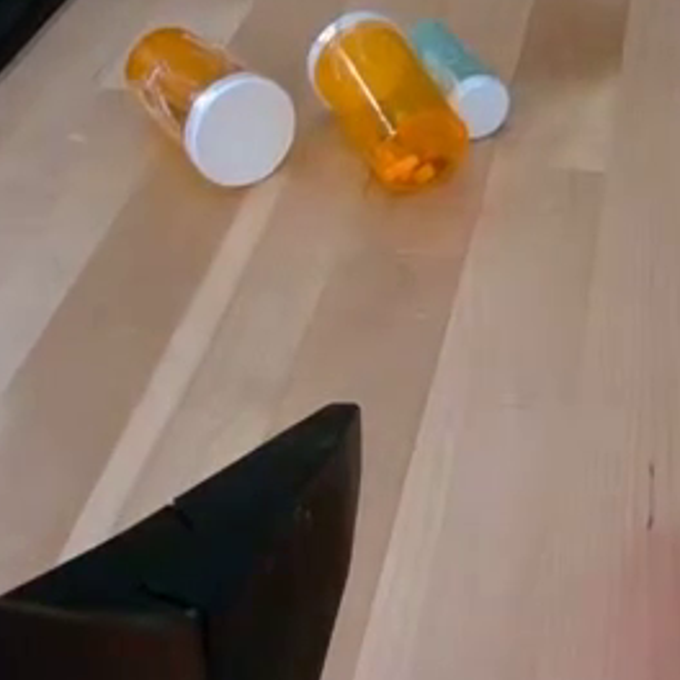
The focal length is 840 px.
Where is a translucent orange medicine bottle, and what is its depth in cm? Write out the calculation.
Pixel: (382, 94)
Edge pixels: (334, 25), (438, 181)
Apparent span = √((438 - 334)² + (181 - 25)²) = 187 px
True span ≈ 7.7 cm
Distance from the camera = focal length × true span / apparent span = 840 × 7.7 / 187 = 34.6 cm
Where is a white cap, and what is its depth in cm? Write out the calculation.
Pixel: (238, 127)
Edge pixels: (200, 168), (280, 88)
Apparent span = √((280 - 200)² + (168 - 88)²) = 113 px
True span ≈ 4.5 cm
Distance from the camera = focal length × true span / apparent span = 840 × 4.5 / 113 = 33.5 cm
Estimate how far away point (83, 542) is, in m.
0.246
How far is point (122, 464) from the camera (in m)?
0.262
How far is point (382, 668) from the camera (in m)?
0.224
